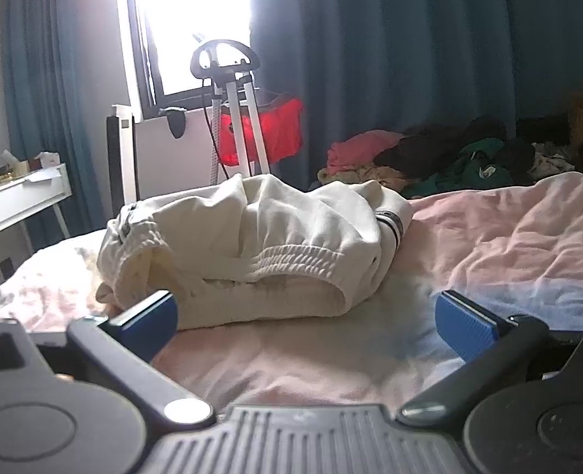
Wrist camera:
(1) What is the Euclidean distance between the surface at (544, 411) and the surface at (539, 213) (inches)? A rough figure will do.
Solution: 23 inches
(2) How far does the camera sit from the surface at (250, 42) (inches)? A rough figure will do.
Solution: 57 inches
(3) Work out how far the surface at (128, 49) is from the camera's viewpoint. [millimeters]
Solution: 1689 millimeters
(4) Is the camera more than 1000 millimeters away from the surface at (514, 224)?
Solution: nope
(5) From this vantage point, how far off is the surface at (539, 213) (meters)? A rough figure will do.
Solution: 0.53 meters
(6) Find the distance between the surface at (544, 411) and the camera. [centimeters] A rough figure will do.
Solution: 5 centimeters
